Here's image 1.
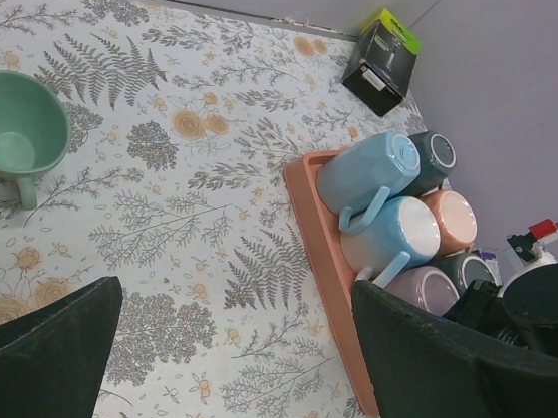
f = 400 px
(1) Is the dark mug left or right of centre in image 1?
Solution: right
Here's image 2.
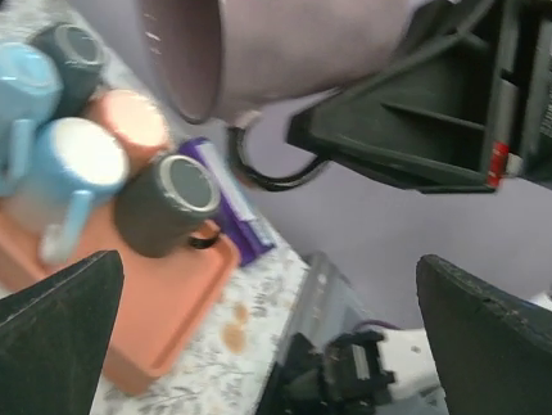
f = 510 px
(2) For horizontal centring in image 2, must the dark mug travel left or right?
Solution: right
